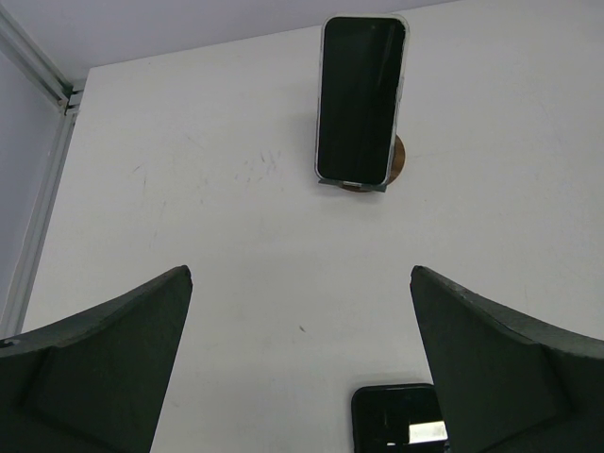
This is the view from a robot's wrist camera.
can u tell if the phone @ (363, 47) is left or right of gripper right
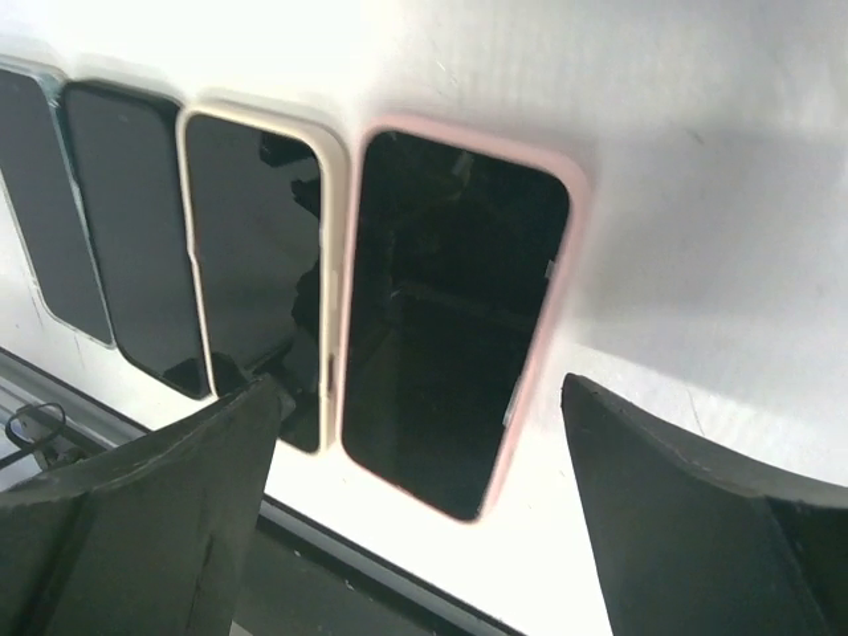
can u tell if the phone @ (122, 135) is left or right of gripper left
